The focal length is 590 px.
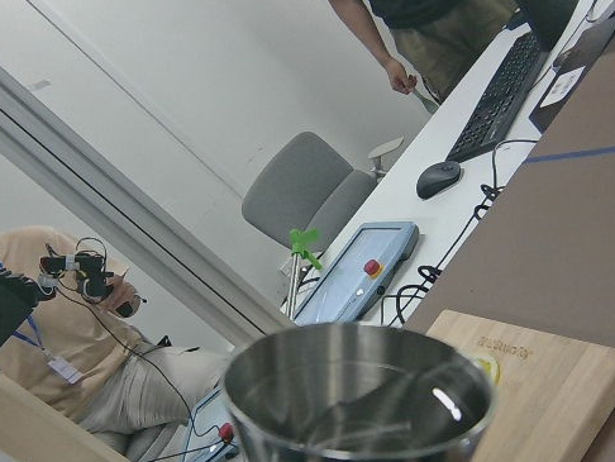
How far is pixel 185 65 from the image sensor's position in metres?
2.60

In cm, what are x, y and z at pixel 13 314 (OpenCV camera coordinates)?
(-56.5, 16.0, 111.5)

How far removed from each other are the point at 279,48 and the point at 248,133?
43.5cm

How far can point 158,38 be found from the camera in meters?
2.56

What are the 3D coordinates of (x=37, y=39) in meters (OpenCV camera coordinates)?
(-1.085, -0.768, 2.363)

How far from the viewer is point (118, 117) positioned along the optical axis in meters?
2.48

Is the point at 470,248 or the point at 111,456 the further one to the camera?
the point at 111,456

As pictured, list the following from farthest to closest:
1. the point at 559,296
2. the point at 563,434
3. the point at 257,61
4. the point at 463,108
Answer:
the point at 257,61
the point at 463,108
the point at 559,296
the point at 563,434

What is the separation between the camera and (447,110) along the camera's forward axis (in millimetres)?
1515

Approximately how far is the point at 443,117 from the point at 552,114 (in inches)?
22.87

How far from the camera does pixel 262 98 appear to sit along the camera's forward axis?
2739 millimetres

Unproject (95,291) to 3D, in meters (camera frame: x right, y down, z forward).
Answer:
(-0.440, 0.126, 1.210)

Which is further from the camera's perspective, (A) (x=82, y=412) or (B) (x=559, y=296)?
(A) (x=82, y=412)

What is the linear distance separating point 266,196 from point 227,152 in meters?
0.66

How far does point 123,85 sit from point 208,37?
44.6 cm

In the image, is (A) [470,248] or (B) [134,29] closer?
(A) [470,248]

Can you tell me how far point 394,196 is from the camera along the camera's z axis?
4.454 feet

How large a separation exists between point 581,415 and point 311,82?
2560 millimetres

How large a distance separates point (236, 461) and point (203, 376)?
406 millimetres

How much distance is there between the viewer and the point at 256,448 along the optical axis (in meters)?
0.25

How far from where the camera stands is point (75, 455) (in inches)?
45.75

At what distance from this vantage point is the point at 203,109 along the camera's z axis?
8.605 feet

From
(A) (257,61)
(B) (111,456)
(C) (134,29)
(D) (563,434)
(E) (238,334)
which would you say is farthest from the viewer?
(A) (257,61)
